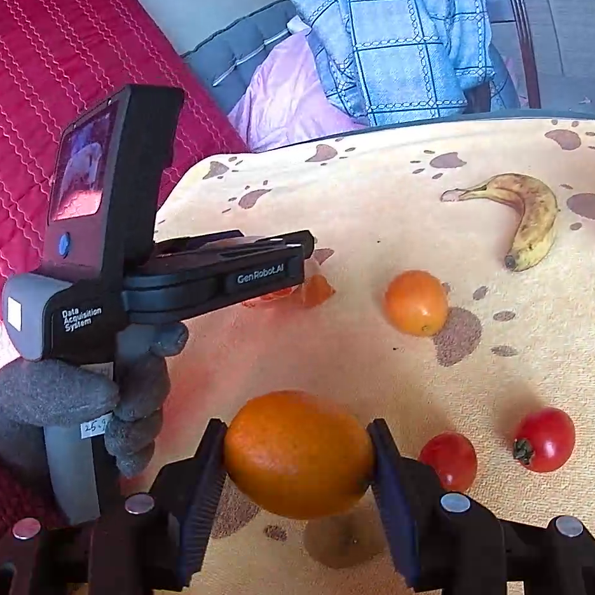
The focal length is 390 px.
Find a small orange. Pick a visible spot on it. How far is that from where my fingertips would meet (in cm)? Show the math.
Where the fingertips would meet: at (296, 440), depth ≈ 12.9 cm
Small orange: at (299, 456), depth ≈ 10.2 cm
Ahead = object depth - fingertip depth = 10.2 - 12.9 = -2.7 cm
Right of the fingertips ≈ 0.1 cm
Down from the fingertips ≈ -0.3 cm
Distance = sqrt(ahead^2 + right^2 + down^2) = sqrt((-2.7)^2 + 0.1^2 + (-0.3)^2) = 2.7 cm
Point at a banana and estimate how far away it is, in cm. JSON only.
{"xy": [526, 195], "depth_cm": 24.8}
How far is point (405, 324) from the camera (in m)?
0.219
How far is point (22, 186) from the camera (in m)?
0.723
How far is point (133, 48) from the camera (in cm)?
87.1
